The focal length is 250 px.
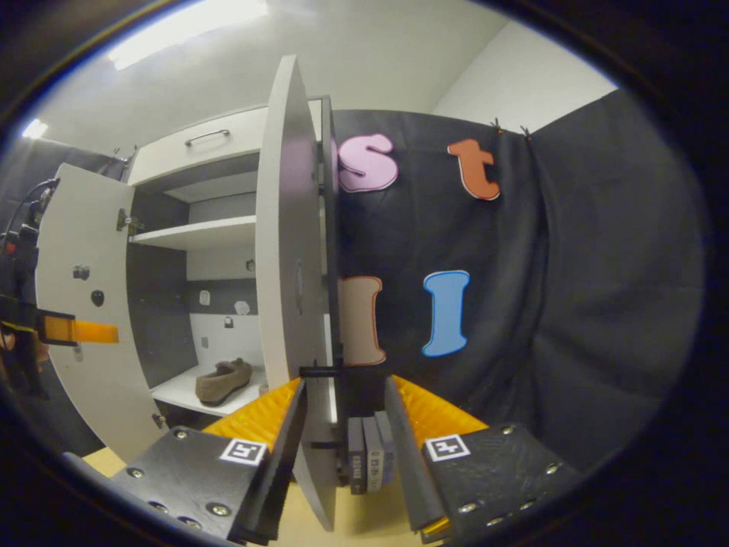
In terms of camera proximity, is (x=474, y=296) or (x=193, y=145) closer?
(x=193, y=145)

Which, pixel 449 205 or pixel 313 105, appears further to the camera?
pixel 449 205

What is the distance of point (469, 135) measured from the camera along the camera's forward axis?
0.714 metres

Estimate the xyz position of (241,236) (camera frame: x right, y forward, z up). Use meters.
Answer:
(-0.290, 0.520, 0.102)

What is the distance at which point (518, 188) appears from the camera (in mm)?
711

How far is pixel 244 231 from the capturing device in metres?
0.469

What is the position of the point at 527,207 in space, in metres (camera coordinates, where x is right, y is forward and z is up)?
(0.590, 0.705, 0.268)

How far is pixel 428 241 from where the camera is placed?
0.676 metres

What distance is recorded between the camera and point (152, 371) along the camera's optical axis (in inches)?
15.88

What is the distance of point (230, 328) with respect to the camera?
0.650 m

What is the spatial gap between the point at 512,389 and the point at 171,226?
1.354 metres

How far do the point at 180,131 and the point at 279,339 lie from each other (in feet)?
2.062

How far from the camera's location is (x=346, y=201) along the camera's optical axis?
663mm

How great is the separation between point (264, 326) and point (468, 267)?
0.672m

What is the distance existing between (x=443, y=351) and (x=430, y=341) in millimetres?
62

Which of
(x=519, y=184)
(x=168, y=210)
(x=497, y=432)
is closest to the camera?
(x=497, y=432)

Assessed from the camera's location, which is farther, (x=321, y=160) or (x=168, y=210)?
(x=168, y=210)

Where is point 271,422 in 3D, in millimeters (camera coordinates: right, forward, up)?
(-40, 84, -76)

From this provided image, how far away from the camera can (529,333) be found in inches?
28.01

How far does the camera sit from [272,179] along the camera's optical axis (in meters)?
0.131

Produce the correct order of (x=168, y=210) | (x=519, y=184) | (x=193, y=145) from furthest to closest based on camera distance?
1. (x=519, y=184)
2. (x=168, y=210)
3. (x=193, y=145)

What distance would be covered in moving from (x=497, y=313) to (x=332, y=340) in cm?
59.0

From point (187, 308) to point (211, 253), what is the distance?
22.4 centimetres
